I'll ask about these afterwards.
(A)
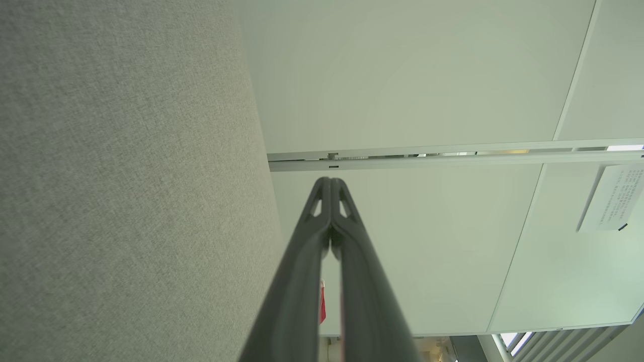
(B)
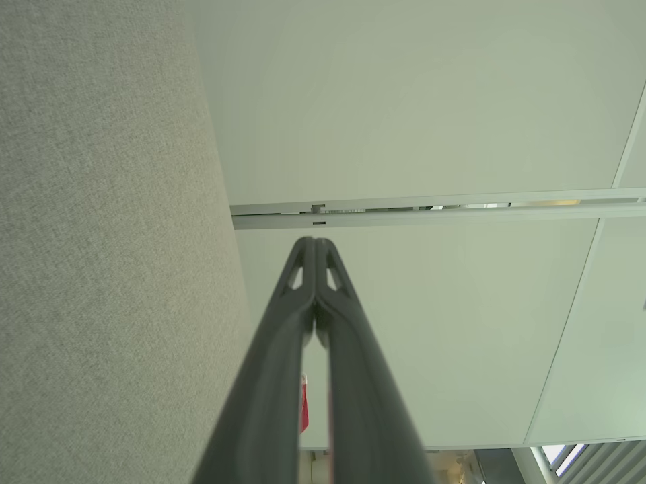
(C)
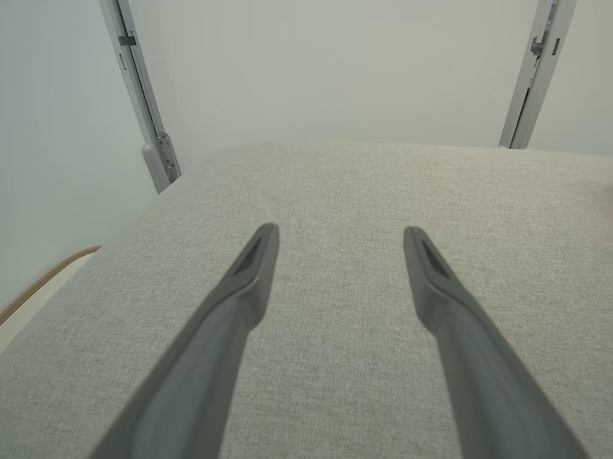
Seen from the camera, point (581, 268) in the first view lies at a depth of 0.941 meters.
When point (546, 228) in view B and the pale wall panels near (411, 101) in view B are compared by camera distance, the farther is point (546, 228) in view B.
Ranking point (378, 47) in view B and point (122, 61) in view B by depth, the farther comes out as point (378, 47) in view B.
